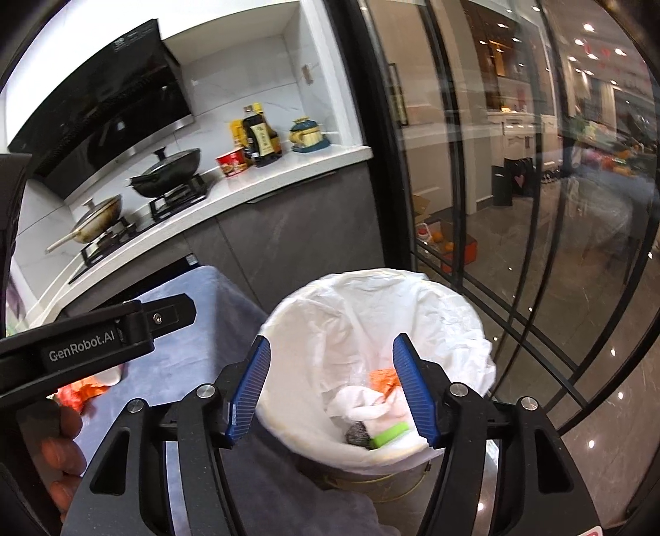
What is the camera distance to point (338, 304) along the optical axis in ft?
1.197

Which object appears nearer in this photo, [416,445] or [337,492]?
[416,445]

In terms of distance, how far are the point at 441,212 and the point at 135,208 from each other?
1399mm

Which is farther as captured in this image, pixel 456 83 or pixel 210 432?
pixel 456 83

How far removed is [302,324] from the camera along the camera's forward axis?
1.128ft

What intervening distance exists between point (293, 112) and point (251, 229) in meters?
0.760

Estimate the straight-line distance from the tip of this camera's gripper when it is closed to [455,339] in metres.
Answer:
0.175

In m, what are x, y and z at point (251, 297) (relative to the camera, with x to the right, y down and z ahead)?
(-0.288, 0.072, 0.884)

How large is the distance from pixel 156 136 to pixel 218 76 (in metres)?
0.409

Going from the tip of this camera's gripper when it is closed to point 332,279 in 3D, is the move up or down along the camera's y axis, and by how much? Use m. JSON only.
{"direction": "up", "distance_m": 0.034}

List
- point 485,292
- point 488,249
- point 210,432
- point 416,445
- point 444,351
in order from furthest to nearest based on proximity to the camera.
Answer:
point 485,292 > point 488,249 > point 444,351 > point 416,445 > point 210,432

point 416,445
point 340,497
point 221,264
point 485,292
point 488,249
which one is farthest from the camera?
point 221,264

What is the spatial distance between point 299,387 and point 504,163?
1.716 feet

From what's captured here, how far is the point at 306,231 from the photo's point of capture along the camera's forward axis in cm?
83.2

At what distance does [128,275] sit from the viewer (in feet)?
2.188

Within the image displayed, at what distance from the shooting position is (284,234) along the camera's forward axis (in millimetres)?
811

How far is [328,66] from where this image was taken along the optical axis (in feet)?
2.082

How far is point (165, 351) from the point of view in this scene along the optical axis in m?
0.308

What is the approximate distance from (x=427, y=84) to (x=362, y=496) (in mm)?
948

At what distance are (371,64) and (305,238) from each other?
60.1cm

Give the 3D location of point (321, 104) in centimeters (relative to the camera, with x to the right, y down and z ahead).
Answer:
(-4.1, -71.0, 87.8)

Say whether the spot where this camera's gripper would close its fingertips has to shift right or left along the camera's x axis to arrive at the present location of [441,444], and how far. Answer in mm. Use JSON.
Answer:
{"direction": "right", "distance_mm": 33}

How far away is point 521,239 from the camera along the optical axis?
1.336 ft

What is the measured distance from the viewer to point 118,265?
0.626m

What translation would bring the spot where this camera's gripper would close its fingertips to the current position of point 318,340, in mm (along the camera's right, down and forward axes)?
(-21, 57, 246)

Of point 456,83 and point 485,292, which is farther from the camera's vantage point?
point 485,292

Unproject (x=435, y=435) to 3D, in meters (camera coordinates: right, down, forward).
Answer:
(0.031, 0.047, 0.062)
